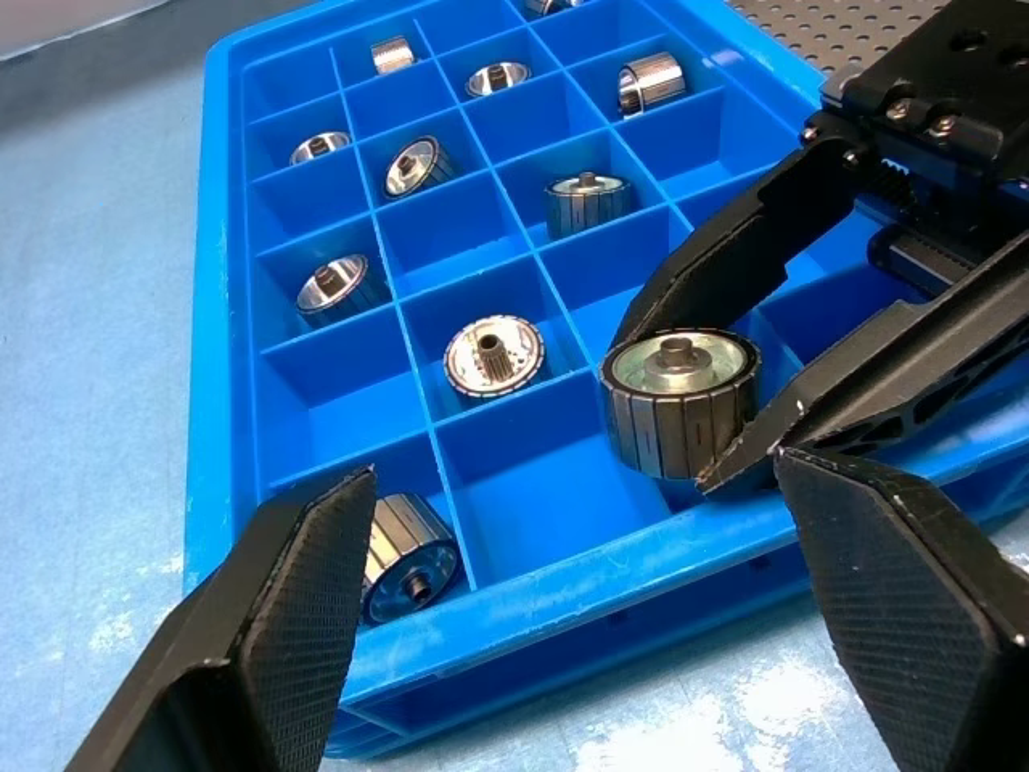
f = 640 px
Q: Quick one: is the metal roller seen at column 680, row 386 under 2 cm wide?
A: No.
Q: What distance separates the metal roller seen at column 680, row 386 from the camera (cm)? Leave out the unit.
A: 14.3
